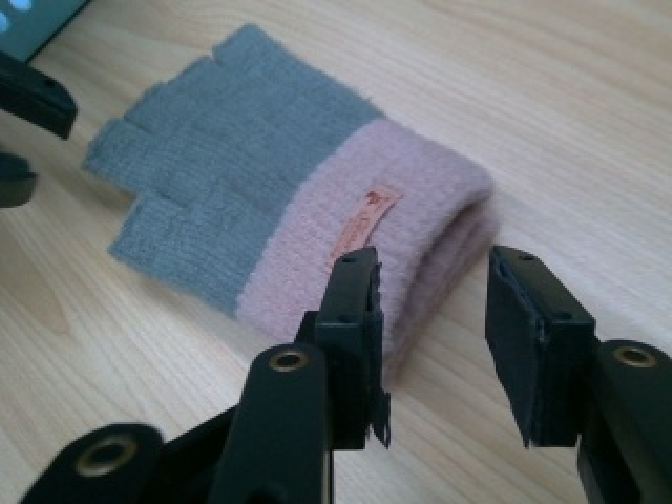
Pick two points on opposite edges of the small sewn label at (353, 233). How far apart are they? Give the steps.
Actual size ≈ 3.0 cm
Edge pixels: (328, 267), (389, 187)
Size in the image = √((389 − 328)² + (267 − 187)²) = 101 px
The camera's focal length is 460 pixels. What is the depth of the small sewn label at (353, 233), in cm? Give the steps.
Distance = focal length × actual size ÷ size in the image = 460 × 3.0 ÷ 101 = 13.7 cm
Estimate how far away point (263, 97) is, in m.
0.196
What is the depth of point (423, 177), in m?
0.138
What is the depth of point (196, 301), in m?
0.177
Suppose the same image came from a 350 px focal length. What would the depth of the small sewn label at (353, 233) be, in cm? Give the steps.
Distance = focal length × actual size ÷ size in the image = 350 × 3.0 ÷ 101 = 10.4 cm
